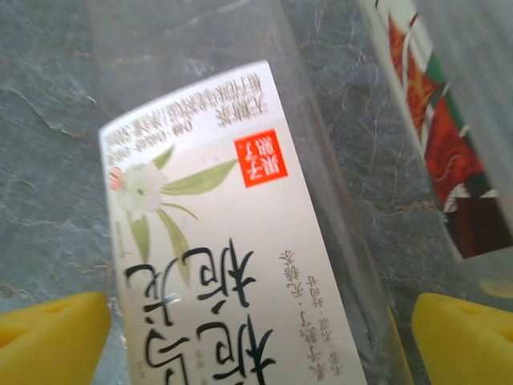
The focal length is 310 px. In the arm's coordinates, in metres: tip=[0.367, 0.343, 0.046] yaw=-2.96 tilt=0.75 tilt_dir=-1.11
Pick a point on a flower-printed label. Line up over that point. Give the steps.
Flower-printed label: pixel (228, 292)
Going straight down, the gripper lands at: (260, 307)
Gap right in the picture ≈ -0.001 m
Gap up in the picture ≈ 0.006 m
Picture right, in the arm's axes = (cos(yaw), sin(yaw)) = (cos(-2.96), sin(-2.96)) = (-0.984, -0.181)
Picture up, in the arm's axes = (-sin(yaw), cos(yaw)) = (0.181, -0.984)
Move = gap right · picture right + gap up · picture up = -0.001 · (-0.984, -0.181) + 0.006 · (0.181, -0.984) = (0.002, -0.006) m
Goal = tip + move = (0.367, 0.343) + (0.002, -0.006) = (0.369, 0.337) m
Distance to move = √(0.002² + (-0.006)²) = 0.006 m
Lined up before the move (within 0.02 m)? 0.006 < 0.02, so yes
